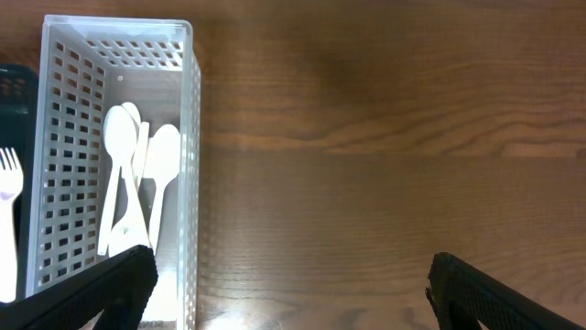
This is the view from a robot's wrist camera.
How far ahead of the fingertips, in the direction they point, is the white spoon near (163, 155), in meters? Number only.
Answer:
0.231
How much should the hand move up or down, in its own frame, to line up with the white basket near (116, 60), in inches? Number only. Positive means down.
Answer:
-1.6
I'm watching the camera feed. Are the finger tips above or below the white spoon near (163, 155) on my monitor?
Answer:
below
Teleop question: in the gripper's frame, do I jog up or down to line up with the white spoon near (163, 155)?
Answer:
down
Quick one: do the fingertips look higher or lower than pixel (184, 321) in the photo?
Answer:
higher
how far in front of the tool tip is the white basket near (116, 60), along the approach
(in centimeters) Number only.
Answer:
26.3
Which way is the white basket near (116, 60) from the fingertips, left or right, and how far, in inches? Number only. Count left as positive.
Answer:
+7.5
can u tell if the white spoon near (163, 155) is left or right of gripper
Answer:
left
